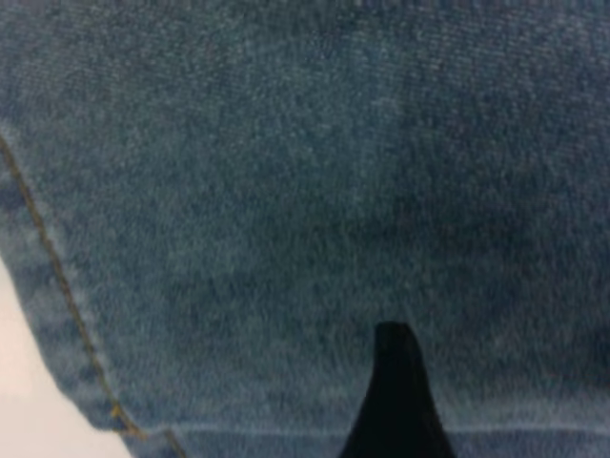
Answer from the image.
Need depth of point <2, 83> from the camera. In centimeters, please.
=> The camera sees point <2, 83> at a depth of 14.4cm.
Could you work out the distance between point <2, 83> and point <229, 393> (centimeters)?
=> The distance separating point <2, 83> and point <229, 393> is roughly 9.6cm.
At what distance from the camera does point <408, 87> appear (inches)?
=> The range from the camera to point <408, 87> is 5.1in.
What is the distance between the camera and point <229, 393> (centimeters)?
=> Looking through the camera, point <229, 393> is about 15.4cm away.
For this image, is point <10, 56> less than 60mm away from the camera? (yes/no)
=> no
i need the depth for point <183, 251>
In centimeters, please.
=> Point <183, 251> appears at a camera distance of 14.7cm.
